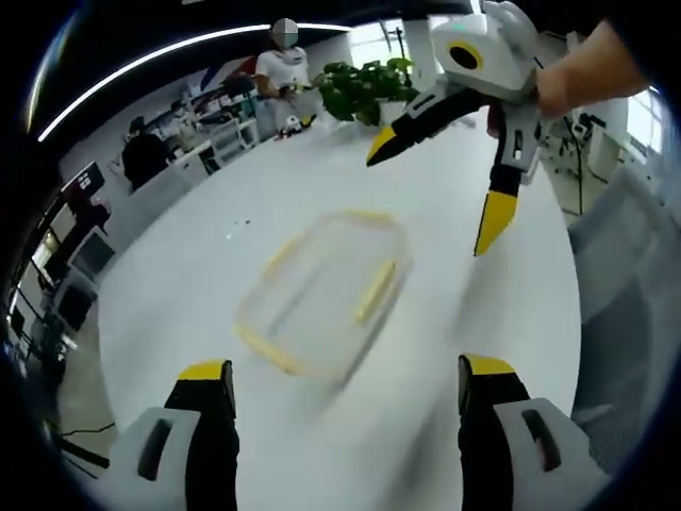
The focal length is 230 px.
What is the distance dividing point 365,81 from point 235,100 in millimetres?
4537

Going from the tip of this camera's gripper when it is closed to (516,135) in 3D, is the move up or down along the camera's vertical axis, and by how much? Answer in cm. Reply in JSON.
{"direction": "up", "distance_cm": 14.0}

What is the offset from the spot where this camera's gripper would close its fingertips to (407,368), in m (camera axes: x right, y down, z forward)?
(0.060, 0.057, 0.067)

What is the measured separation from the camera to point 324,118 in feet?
2.94

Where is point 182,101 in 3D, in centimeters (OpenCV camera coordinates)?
(-337.3, -317.7, 287.9)

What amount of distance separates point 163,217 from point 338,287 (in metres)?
0.82

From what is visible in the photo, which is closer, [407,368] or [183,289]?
[407,368]

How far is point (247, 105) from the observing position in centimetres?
316.3

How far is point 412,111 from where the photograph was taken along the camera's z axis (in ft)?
0.60

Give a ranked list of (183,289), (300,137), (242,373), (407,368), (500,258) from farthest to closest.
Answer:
1. (300,137)
2. (183,289)
3. (500,258)
4. (242,373)
5. (407,368)

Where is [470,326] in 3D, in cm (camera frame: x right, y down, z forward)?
(13.1, 7.4, 20.4)

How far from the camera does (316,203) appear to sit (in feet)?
1.40

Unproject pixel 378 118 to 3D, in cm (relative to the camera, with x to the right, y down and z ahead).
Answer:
(10.7, -45.7, 64.9)

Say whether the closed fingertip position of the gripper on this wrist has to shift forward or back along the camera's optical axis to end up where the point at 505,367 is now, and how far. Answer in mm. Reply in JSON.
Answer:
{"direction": "back", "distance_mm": 50}

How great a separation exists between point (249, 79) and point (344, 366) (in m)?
4.40

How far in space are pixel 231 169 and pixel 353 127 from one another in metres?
0.53

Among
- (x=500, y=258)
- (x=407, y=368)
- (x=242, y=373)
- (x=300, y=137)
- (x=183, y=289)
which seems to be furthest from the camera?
(x=300, y=137)

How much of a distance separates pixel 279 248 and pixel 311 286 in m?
0.11

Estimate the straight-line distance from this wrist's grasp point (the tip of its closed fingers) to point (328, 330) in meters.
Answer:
0.12

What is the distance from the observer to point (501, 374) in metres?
0.07

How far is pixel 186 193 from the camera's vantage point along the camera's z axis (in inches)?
30.54

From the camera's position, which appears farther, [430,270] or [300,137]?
[300,137]

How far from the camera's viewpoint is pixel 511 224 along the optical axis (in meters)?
0.29

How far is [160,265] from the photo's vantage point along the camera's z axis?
1.355 feet

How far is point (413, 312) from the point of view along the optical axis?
23.3 cm

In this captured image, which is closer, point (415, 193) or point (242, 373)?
point (242, 373)

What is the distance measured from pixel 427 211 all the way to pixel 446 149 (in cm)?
30.7
